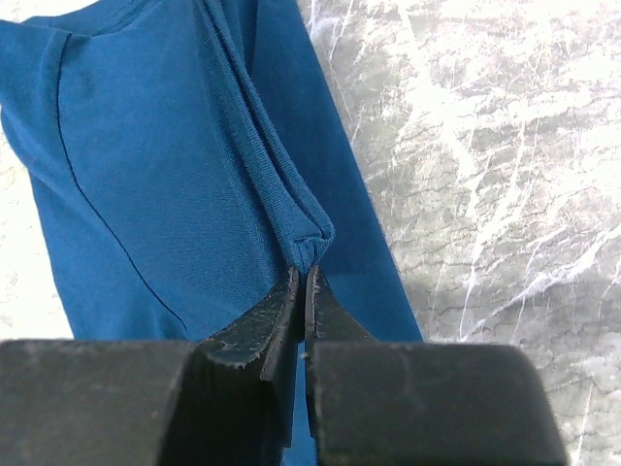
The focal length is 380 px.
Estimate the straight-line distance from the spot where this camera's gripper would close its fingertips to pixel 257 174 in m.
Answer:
0.055

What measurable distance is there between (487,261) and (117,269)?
0.215 metres

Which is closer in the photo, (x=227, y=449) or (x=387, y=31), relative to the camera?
(x=227, y=449)

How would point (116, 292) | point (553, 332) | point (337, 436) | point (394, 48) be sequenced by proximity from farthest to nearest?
point (116, 292) → point (394, 48) → point (553, 332) → point (337, 436)

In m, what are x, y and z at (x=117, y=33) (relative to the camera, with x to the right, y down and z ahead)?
(-0.130, -0.128, 0.245)

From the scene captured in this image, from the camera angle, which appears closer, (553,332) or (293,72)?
(553,332)

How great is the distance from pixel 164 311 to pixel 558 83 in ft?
0.806

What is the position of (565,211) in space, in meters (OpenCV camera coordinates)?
(0.120, -0.010, 0.183)

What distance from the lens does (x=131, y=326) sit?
0.232m

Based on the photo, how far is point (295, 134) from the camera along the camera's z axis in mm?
213

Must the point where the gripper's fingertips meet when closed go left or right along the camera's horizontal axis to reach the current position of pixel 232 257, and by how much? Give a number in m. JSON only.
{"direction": "left", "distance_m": 0.040}

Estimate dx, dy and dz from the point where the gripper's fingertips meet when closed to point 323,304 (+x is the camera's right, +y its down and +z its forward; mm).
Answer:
(7, 2, -44)

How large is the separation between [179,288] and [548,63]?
0.228m

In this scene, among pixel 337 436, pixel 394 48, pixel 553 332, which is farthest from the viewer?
pixel 394 48

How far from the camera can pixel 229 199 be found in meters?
0.206

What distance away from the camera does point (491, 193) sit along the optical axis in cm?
19.2

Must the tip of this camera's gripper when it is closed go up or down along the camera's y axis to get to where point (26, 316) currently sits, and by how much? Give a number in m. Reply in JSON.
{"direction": "down", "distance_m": 0.042}

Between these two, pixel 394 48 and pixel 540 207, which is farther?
pixel 394 48

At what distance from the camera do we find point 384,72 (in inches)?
8.31

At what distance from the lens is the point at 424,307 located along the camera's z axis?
0.648ft

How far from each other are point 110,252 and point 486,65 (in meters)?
0.244

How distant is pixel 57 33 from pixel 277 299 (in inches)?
10.35

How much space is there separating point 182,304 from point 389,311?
11.6 centimetres

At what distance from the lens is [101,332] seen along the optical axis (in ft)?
0.787

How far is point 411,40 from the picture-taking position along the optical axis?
0.683 ft

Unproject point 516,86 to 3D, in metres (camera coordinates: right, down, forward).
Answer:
(0.101, -0.073, 0.192)

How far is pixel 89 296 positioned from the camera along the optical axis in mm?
245
